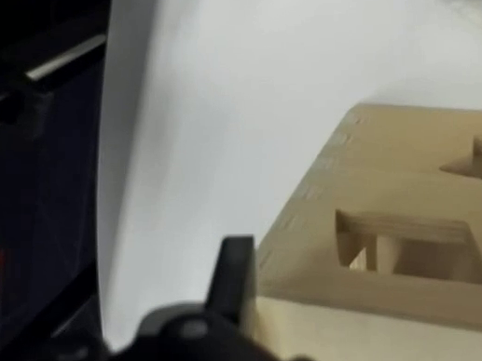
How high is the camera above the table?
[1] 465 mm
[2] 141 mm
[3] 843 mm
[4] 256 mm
4
